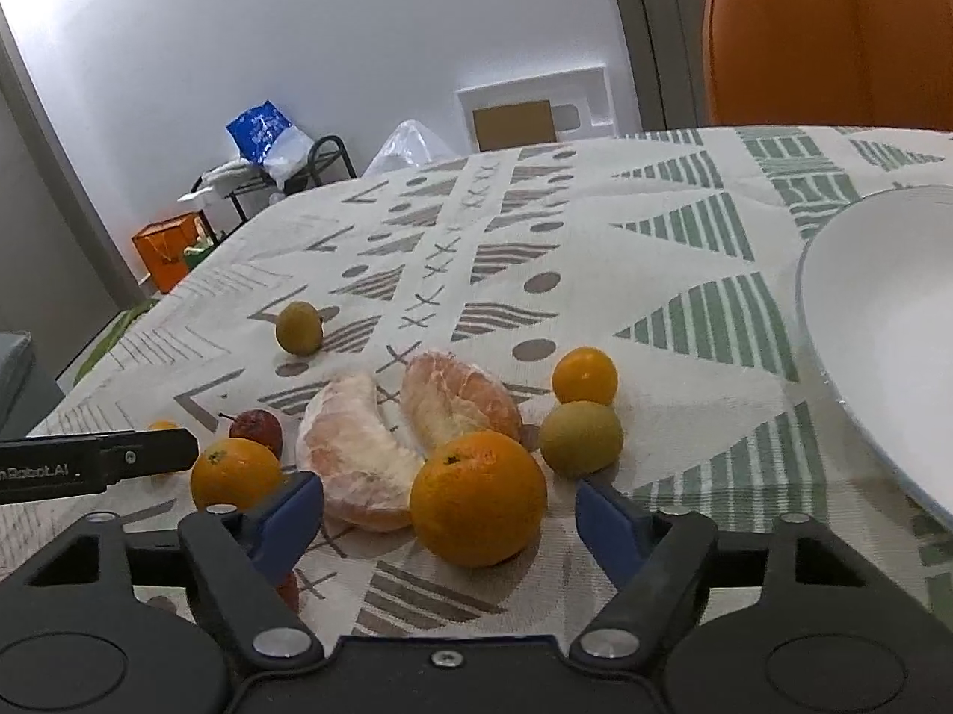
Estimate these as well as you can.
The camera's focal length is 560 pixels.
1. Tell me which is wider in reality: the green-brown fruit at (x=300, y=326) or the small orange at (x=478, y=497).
The small orange.
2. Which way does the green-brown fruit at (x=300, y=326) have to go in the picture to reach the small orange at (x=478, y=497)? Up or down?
Down.
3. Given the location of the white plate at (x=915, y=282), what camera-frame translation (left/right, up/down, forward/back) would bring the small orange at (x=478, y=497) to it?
Right 19.3 centimetres, up 7.1 centimetres and forward 2.3 centimetres.
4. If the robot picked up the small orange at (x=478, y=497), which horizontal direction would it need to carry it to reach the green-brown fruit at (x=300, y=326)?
Left.
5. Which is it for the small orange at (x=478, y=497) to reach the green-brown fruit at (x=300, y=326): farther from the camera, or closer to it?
Farther.
